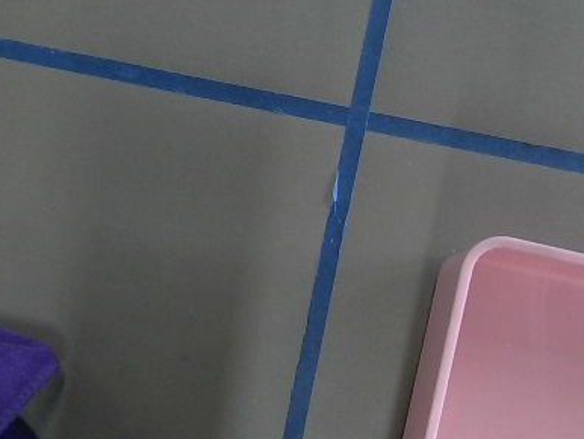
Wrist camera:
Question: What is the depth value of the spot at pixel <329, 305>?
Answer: Looks like 35.8 cm.

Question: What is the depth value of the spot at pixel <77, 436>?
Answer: Looks like 36.6 cm.

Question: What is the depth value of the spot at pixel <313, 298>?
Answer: Looks like 35.9 cm.

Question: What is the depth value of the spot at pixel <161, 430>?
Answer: Looks like 36.3 cm.

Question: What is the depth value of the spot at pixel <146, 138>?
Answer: Looks like 36.4 cm.

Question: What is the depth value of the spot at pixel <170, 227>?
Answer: Looks like 36.3 cm.

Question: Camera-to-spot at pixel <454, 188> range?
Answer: I'd say 35.5 cm.

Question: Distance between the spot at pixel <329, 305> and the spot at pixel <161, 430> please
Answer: ~10.8 cm

